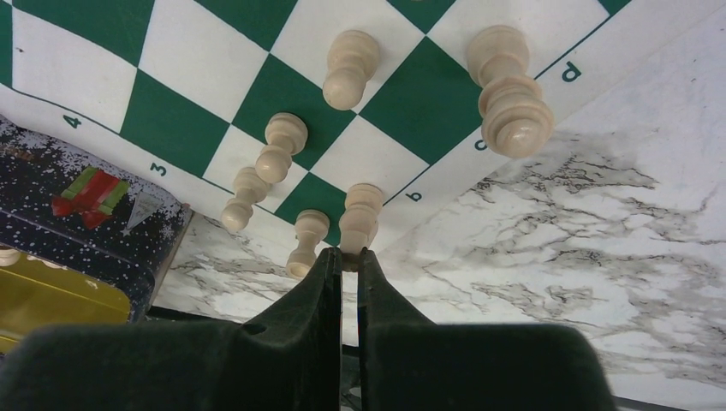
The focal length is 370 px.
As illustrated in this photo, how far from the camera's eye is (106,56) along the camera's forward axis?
0.435ft

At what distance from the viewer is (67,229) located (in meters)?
0.143

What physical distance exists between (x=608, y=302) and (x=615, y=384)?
5.18 inches

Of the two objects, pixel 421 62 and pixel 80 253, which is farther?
pixel 80 253

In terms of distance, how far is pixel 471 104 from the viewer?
0.130 meters

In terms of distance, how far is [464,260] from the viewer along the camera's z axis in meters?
0.197

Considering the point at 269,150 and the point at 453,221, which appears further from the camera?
the point at 453,221

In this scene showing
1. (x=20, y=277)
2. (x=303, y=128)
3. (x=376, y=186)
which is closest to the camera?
(x=303, y=128)

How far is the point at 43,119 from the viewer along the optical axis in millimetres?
152

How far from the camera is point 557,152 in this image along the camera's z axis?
142 mm

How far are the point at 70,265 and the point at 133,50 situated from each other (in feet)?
0.272

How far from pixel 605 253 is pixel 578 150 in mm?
70

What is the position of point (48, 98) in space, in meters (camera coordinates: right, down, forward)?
(-0.124, -0.043, 0.144)

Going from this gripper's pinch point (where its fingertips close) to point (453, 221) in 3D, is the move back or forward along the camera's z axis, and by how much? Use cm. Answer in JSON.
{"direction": "forward", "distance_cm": 2.7}

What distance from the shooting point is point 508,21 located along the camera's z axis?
109mm

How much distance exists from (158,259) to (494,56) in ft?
0.509

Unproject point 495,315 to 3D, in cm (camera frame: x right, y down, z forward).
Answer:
(8.2, 6.8, 23.4)

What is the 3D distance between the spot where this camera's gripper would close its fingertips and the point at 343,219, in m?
0.016

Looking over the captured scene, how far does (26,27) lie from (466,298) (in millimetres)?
233

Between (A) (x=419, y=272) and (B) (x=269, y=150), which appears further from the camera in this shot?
(A) (x=419, y=272)

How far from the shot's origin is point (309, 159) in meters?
0.157

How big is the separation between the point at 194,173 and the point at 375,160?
83 mm

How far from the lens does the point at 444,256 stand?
196 mm

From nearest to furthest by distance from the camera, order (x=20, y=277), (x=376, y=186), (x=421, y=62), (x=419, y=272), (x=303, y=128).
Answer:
1. (x=421, y=62)
2. (x=303, y=128)
3. (x=376, y=186)
4. (x=419, y=272)
5. (x=20, y=277)

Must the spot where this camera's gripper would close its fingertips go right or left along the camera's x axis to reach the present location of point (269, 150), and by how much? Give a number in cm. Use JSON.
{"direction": "left", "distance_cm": 2.8}

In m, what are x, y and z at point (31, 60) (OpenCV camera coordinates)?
(-0.121, -0.054, 0.134)

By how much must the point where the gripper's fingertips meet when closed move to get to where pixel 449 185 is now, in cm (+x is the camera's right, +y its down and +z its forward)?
(4.1, -2.8, 0.9)
